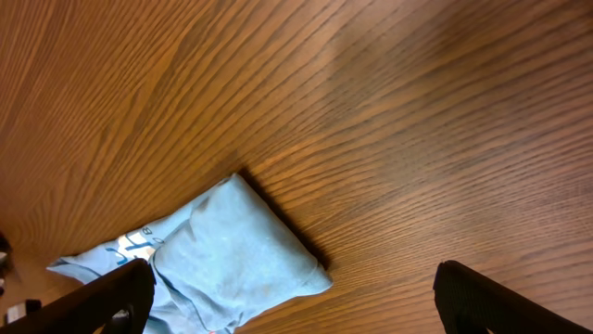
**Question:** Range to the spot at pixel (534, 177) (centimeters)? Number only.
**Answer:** 20.0

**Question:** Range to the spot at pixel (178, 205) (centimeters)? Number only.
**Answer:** 34.1

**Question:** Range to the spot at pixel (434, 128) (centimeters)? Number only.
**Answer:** 20.7

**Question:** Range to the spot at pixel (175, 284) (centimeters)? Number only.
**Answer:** 36.4

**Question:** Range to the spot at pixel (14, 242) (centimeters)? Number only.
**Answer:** 55.7

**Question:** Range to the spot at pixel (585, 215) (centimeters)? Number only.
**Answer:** 20.0

